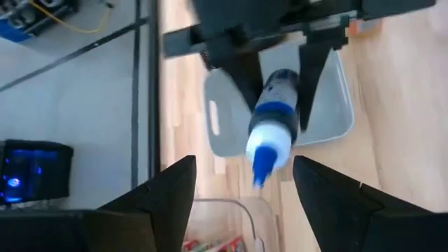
Along the approach vector, what's the offset from the TCP to the grey bin located at <335, 119>?
a) 5.5 inches
b) 8.8 inches
b) 8.8 inches
Do I correct left or right to get aligned with the grey bin located at <335, 119>?
a) right
b) left
a) right
